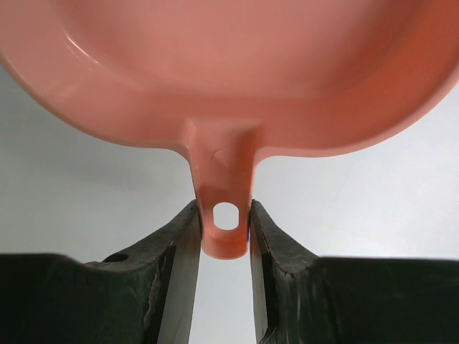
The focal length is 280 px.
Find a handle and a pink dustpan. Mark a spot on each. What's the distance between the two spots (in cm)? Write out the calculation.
Handle: at (222, 146), depth ≈ 11.6 cm
Pink dustpan: at (238, 82), depth ≈ 12.0 cm
Difference across the image ≈ 2.8 cm
Depth difference = 12.0 - 11.6 = 0.4 cm
Total distance = √(difference across the image² + depth difference²) = √(2.8² + 0.4²) = 2.8 cm
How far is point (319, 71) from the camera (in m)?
0.113
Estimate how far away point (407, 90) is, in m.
0.090
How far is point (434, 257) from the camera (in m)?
0.250
